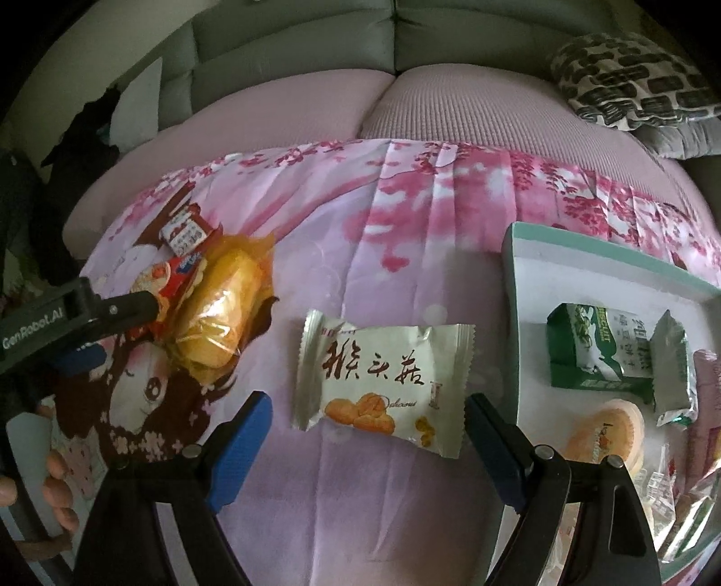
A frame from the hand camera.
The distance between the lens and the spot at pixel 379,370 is 125 millimeters.
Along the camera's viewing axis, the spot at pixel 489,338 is 141 millimeters out.
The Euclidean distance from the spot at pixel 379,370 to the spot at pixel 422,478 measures 57 millimeters.
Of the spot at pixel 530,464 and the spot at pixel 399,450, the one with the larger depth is the spot at pixel 399,450.
